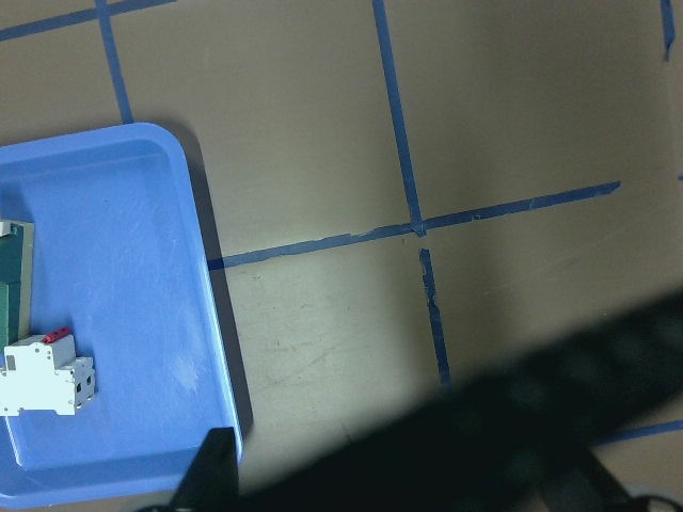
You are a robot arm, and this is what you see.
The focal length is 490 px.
| the point at (527, 380) depth | 47.3 cm |
| distance from camera to the point at (546, 31) | 42.8 cm |
| the point at (296, 172) z distance from camera | 44.9 cm |
| 3D dist the point at (296, 172) to the point at (385, 62) | 12.4 cm |
| distance from camera to the point at (558, 232) | 45.3 cm |
